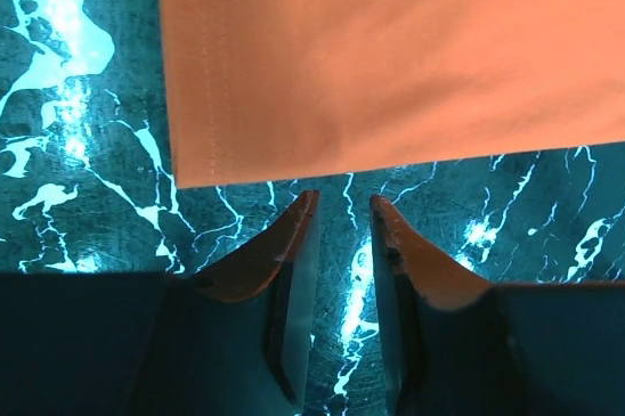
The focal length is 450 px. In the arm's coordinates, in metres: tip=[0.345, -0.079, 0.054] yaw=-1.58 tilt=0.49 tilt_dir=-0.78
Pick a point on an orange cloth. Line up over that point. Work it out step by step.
Orange cloth: pixel (363, 17)
Going straight down, the gripper lands at: (316, 155)
Error right in the image ~ 0.018 m
Error up in the image ~ 0.053 m
Image right, in the arm's axes = (cos(yaw), sin(yaw)) = (cos(-1.58), sin(-1.58)) = (-0.009, -1.000)
Image up, in the arm's axes = (-sin(yaw), cos(yaw)) = (1.000, -0.009)
Move = error right * image right + error up * image up = 0.018 * (-0.009, -1.000) + 0.053 * (1.000, -0.009) = (0.053, -0.018) m
Goal = tip + move = (0.345, -0.079) + (0.053, -0.018) = (0.398, -0.097) m
Distance to move = sqrt(0.053**2 + (-0.018)**2) = 0.056 m
Lined up already (within 0.02 m)? 0.056 >= 0.02, so no
